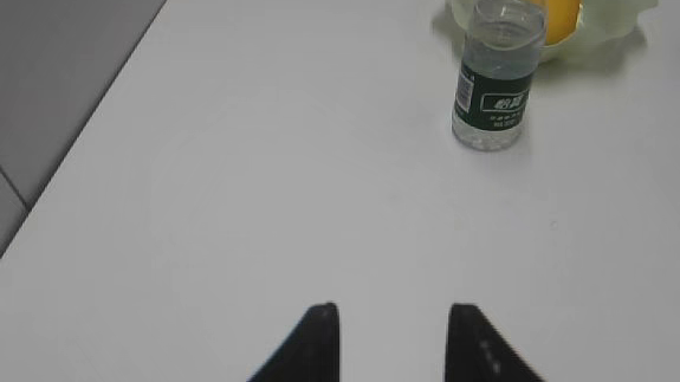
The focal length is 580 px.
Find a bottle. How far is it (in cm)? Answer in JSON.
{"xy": [505, 33], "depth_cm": 41.6}
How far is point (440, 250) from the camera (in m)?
0.42
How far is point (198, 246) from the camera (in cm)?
42.3
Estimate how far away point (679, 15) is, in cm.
63.4
